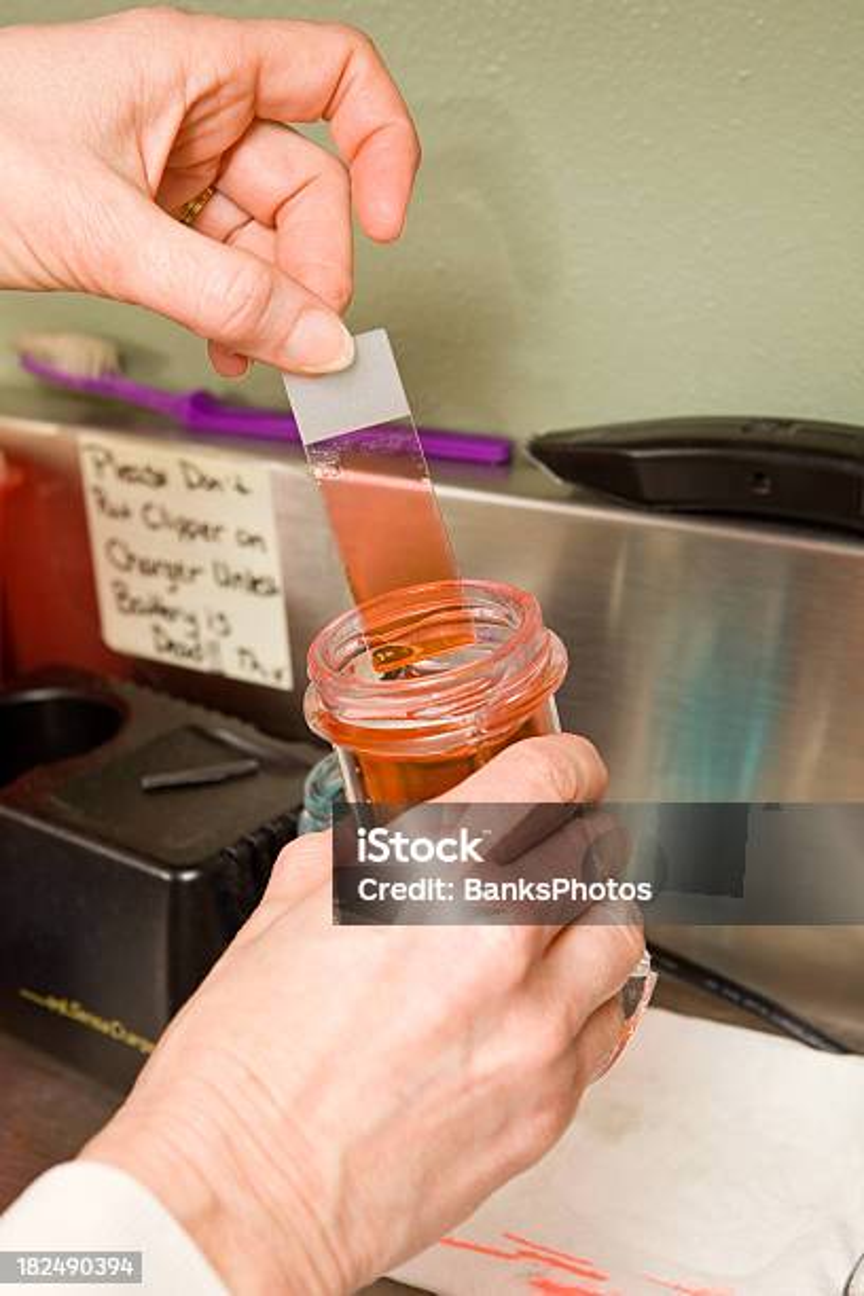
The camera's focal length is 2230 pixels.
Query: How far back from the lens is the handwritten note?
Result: 70.6cm
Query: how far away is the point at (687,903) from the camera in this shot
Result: 65.6cm
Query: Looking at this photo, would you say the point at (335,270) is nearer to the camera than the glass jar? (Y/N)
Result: N
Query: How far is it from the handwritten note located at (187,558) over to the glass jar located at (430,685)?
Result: 25.9cm
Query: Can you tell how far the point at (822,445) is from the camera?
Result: 57.2cm
